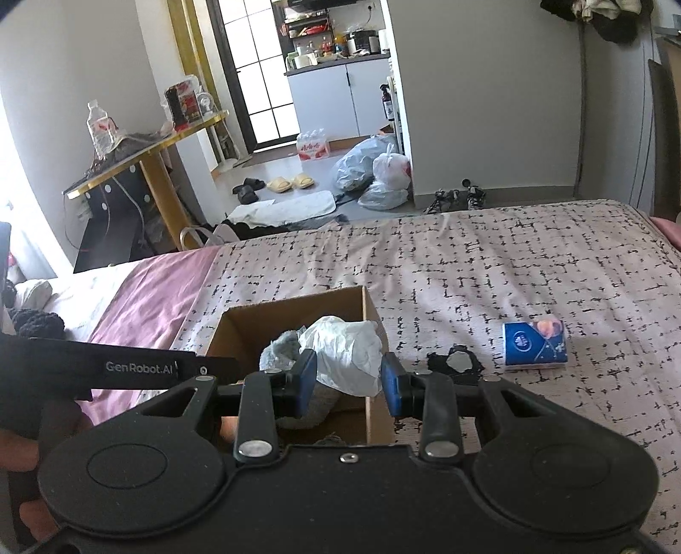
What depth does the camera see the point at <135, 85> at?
about 1.1 m

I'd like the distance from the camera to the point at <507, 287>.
about 0.4 m

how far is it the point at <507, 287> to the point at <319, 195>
about 1.6 m

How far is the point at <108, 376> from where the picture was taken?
about 0.1 m

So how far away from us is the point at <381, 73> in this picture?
about 2.1 m

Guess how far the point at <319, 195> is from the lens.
about 1.8 m

